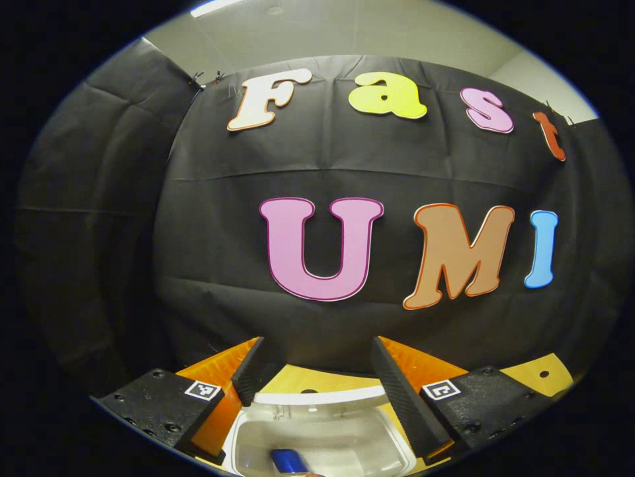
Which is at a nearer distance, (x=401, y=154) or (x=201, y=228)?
(x=401, y=154)

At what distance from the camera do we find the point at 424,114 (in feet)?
1.461

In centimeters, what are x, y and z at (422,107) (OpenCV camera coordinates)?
(30.4, -43.7, 44.4)

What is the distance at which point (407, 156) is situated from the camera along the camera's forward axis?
1.526 ft

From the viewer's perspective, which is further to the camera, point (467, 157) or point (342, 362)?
point (342, 362)

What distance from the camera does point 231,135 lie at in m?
0.558

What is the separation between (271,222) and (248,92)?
55.4 cm

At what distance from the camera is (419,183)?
0.461m

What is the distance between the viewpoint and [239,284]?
57.5 cm

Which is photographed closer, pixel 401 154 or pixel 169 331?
pixel 401 154

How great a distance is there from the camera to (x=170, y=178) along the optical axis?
22.12 inches

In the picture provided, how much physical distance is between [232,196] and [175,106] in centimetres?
50.1

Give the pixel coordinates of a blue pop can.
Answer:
(288, 462)

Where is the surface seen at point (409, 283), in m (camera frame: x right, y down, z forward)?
(0.234, 0.129, 0.485)

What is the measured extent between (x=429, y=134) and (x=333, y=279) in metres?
0.525

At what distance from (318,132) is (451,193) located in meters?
0.397

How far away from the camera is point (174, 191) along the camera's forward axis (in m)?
0.571

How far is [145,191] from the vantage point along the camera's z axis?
0.469 metres
